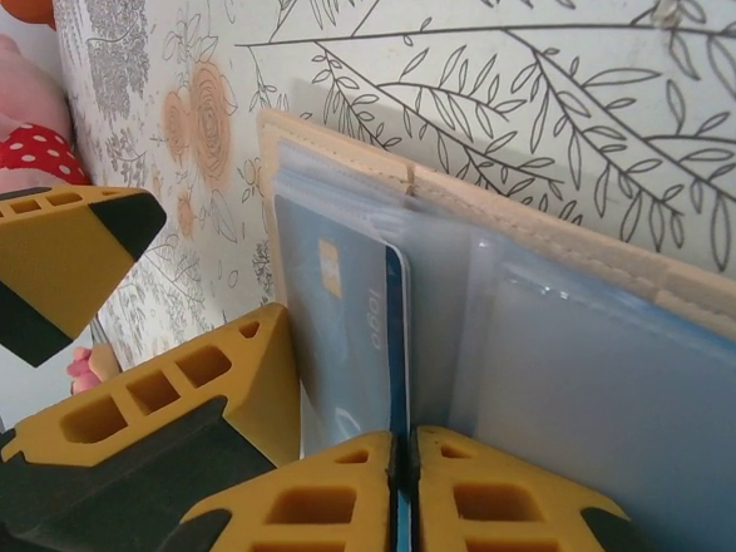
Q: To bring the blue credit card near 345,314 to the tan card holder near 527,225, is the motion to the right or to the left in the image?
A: right
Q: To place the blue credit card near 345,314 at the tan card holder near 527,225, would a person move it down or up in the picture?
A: up
